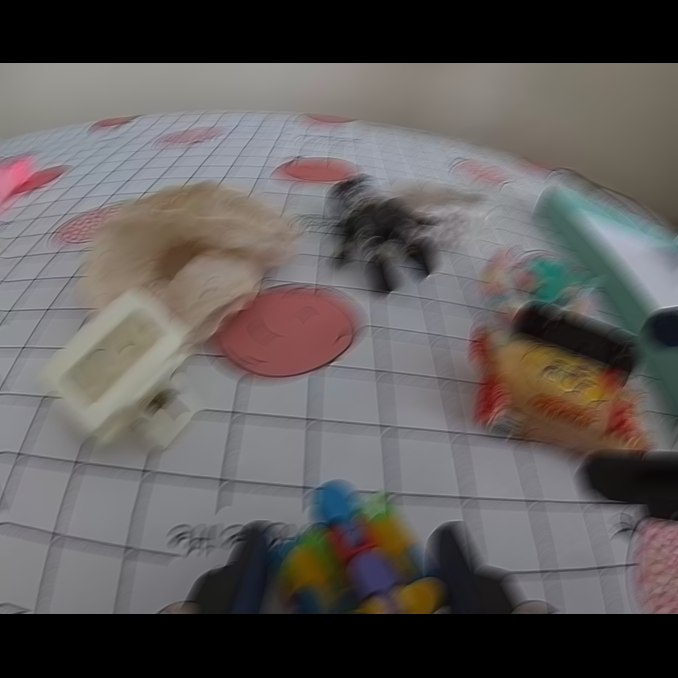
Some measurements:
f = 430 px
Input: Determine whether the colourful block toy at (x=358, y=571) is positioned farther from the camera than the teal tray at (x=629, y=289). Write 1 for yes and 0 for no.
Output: 0
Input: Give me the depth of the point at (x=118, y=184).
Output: 32.2 cm
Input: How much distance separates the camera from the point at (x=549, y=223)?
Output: 35.9 cm
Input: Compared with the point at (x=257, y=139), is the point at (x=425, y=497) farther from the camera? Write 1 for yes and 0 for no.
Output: 0
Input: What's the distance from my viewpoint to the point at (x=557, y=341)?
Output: 18.9 cm
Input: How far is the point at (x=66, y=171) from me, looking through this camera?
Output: 35.4 cm
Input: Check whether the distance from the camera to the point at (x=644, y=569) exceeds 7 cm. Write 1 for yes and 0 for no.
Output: 1
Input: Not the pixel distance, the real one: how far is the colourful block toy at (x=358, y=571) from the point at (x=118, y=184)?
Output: 36.2 cm
